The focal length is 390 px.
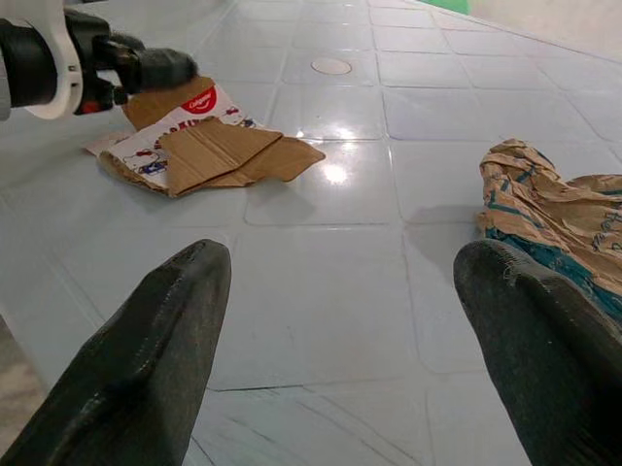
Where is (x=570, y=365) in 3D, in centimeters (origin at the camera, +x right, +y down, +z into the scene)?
(4.1, 2.1, 6.1)

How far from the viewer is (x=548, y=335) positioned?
66 mm

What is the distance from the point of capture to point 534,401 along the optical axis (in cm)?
7.0

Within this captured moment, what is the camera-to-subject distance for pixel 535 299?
0.230ft

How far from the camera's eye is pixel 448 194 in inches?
11.48

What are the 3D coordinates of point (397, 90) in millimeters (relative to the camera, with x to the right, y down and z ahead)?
(94, -149, 425)

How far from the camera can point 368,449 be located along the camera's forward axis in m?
0.159

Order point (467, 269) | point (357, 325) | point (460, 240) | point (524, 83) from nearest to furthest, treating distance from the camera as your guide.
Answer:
point (467, 269) → point (357, 325) → point (460, 240) → point (524, 83)

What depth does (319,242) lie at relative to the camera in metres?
0.244

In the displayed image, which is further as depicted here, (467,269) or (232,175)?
(232,175)

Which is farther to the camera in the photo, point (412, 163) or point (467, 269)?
point (412, 163)

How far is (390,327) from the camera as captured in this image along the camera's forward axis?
20.2cm

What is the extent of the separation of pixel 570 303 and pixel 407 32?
603mm

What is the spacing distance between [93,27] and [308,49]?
0.302 m

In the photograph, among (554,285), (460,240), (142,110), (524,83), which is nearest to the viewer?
(554,285)

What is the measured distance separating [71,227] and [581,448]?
0.262m

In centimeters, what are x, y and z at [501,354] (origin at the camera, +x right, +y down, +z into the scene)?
(3.9, 2.6, 8.1)

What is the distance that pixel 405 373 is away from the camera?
184 millimetres

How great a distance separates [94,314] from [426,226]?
0.202m

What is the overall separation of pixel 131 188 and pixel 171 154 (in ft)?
0.121

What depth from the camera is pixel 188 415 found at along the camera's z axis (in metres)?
0.073

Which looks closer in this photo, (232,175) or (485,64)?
(232,175)
